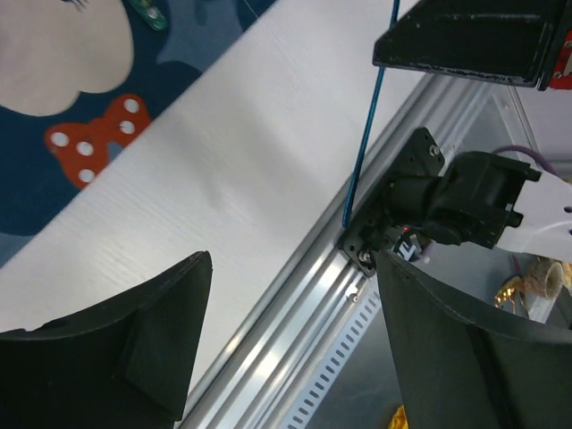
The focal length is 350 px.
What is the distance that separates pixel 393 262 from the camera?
0.126 meters

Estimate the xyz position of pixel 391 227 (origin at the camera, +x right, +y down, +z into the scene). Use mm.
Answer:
(125, 15, 433)

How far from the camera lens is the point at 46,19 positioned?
9.21 inches

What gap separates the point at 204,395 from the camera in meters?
0.336

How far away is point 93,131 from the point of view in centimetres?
25.7

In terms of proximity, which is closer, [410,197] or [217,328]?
[217,328]

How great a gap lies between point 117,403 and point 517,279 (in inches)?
28.47

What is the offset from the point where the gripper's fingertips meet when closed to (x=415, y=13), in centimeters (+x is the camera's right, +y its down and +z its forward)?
(5.9, -11.6, 1.7)

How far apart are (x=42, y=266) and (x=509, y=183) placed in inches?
15.23

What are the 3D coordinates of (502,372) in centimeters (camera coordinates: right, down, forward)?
(3.6, 2.7, 5.9)

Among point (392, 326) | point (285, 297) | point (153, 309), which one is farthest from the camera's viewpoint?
point (285, 297)

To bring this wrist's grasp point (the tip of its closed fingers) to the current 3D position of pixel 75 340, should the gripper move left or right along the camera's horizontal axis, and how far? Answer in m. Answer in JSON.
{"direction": "left", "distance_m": 0.038}

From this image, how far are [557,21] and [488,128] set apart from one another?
0.473 meters

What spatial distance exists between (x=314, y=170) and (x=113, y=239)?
0.204 metres

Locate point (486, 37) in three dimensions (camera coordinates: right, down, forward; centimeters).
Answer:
(8.5, -7.7, 15.0)

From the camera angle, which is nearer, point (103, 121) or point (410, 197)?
point (103, 121)

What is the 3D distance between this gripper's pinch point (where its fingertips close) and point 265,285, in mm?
218

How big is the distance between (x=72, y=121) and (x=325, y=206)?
0.248 meters

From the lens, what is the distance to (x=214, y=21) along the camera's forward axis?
29.5 cm

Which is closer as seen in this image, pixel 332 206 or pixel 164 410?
pixel 164 410

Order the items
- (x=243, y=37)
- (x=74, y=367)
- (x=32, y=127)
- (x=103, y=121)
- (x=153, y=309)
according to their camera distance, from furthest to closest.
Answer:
(x=243, y=37) > (x=103, y=121) > (x=32, y=127) > (x=153, y=309) > (x=74, y=367)

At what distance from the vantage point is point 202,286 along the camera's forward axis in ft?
0.444

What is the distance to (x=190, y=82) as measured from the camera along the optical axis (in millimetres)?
291

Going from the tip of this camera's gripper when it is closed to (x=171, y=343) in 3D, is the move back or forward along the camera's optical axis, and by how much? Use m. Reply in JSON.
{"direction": "back", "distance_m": 0.047}

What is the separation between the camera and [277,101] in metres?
0.340

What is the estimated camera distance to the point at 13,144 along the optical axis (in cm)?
23.3

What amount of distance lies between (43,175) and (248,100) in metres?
0.175
